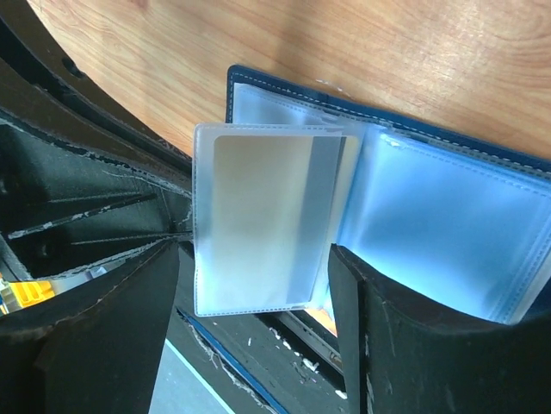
[INFO] estimated depth of the spot at pixel (324,274) (inches): 6
[INFO] 3D distance between the spot at pixel (312,213) and the spot at pixel (114,229) (inches): 3
[INFO] depth order the spot at pixel (166,22) vs the spot at pixel (377,166) - farther: spot at pixel (166,22)
[INFO] the spot at pixel (312,213) z distance from camera (inches): 6
[INFO] measured depth of the spot at pixel (114,229) (inches): 6
[INFO] sensor-to-spot at pixel (52,228) distance (inches): 5
[INFO] depth at the spot at pixel (252,280) (inches): 6
